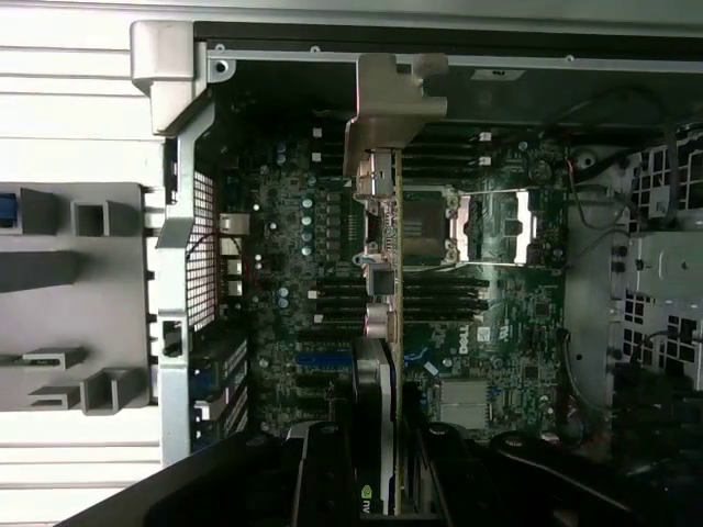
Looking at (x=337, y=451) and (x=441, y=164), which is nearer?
(x=337, y=451)

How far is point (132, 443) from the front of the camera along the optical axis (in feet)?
1.335

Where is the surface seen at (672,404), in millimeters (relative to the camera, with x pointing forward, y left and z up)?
(322, -243, -102)

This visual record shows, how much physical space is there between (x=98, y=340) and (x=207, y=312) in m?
0.146

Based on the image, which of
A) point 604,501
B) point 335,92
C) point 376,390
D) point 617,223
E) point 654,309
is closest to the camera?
point 604,501

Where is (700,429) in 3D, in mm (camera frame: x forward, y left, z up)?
(322, -263, -121)

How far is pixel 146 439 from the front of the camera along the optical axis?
1.336 feet

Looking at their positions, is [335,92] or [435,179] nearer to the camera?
[335,92]

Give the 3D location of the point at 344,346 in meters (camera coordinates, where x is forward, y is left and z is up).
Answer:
(0.386, 0.005, -0.069)

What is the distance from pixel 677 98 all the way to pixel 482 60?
0.540 ft

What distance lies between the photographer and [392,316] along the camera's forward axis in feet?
0.480

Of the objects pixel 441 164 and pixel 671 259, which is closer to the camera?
pixel 671 259

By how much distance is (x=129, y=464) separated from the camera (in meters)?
0.408

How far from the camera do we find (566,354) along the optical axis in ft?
1.197

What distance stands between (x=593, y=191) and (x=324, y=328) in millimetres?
282

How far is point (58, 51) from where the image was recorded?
1.254 feet

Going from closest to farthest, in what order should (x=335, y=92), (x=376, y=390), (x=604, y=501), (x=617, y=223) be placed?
(x=604, y=501) → (x=376, y=390) → (x=335, y=92) → (x=617, y=223)

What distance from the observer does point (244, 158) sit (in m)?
0.375

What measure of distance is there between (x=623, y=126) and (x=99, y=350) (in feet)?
1.667

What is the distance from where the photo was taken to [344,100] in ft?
1.066

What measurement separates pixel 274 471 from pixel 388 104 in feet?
0.312

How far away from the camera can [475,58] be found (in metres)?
0.232

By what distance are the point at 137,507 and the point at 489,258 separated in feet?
1.163
